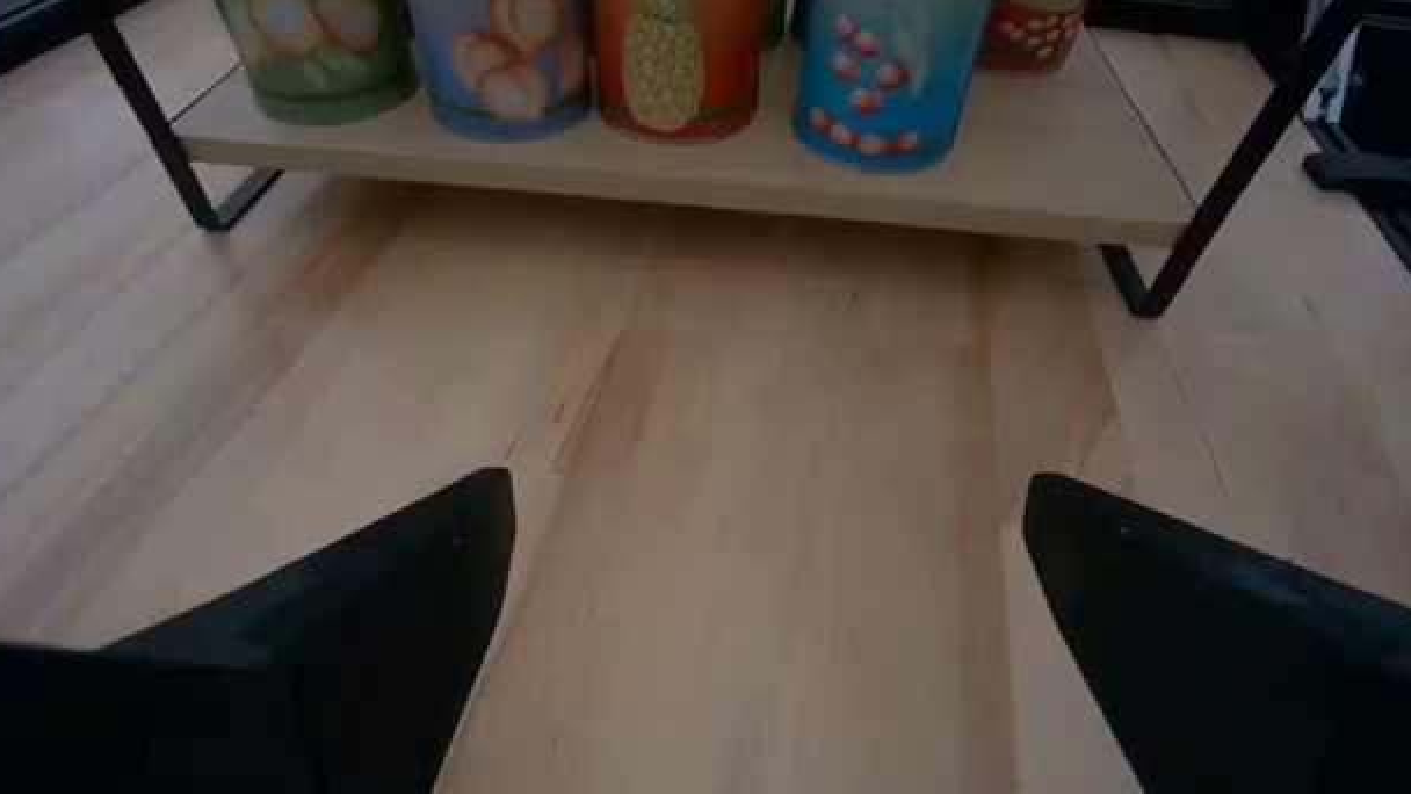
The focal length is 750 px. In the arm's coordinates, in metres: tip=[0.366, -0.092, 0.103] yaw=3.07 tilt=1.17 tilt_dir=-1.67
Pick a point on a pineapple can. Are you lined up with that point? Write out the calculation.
Pineapple can: pixel (678, 5)
Spot straight below the gripper: (727, 778)
Error right in the picture ≈ -0.025 m
Error up in the picture ≈ 0.219 m
Picture right, in the arm's axes = (cos(yaw), sin(yaw)) = (cos(3.07), sin(3.07)) = (-0.997, 0.072)
Picture up, in the arm's axes = (-sin(yaw), cos(yaw)) = (-0.072, -0.997)
Move = error right * picture right + error up * picture up = -0.025 * (-0.997, 0.072) + 0.219 * (-0.072, -0.997) = (0.009, -0.220) m
Goal = tip + move = (0.366, -0.092) + (0.009, -0.220) = (0.375, -0.312) m
Distance to move = sqrt(0.009^2 + (-0.220)^2) = 0.220 m
Lined up (within 0.02 m)? 0.220 >= 0.02, so no
